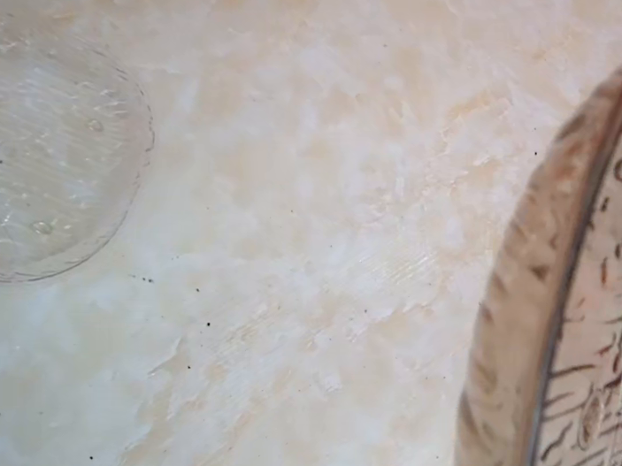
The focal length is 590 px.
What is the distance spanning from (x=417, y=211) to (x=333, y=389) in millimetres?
139

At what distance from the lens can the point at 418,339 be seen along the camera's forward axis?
0.44 m

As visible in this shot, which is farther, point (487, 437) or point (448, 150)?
point (448, 150)

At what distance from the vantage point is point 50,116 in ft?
1.35

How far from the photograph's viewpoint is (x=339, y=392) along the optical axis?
0.41 m

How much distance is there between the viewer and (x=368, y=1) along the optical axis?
1.583 feet

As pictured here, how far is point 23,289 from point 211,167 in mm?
125

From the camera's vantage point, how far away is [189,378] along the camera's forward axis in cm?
39.7

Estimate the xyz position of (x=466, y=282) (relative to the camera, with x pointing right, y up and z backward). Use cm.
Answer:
(12.4, -3.7, -45.3)

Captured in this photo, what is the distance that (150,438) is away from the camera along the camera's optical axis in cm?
38.6

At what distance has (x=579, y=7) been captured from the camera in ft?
1.78

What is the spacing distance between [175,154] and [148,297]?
0.09 meters

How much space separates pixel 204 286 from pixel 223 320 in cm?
2.3

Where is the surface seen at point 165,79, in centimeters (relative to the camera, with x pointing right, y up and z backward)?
(-9.1, 9.7, -43.2)

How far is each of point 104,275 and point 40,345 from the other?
0.05 meters

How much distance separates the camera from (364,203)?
447mm

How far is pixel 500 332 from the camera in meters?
0.07

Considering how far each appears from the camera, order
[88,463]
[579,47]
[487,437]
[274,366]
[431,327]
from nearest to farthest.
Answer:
[487,437], [88,463], [274,366], [431,327], [579,47]

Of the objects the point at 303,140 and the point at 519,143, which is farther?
the point at 519,143

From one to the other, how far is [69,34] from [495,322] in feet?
1.35

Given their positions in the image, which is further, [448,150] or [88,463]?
[448,150]

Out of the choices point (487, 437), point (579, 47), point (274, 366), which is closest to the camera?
point (487, 437)

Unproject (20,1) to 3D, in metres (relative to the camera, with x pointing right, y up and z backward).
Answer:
(-0.172, 0.135, -0.420)
